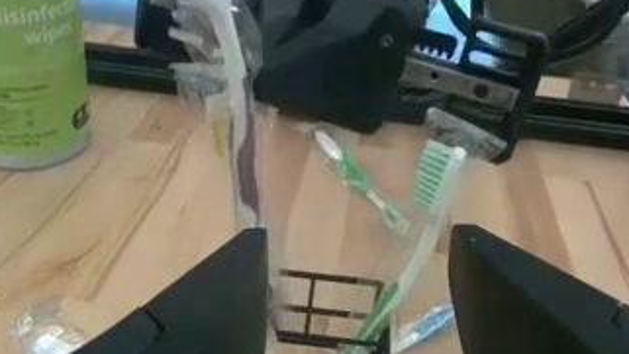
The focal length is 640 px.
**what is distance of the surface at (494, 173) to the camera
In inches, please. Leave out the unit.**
24.0

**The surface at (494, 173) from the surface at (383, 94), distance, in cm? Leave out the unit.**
37.9

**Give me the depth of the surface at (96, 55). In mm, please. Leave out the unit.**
735

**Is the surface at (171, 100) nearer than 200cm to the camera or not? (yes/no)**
Yes.

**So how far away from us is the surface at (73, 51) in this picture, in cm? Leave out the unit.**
53.4

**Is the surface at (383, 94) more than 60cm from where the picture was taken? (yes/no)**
No.

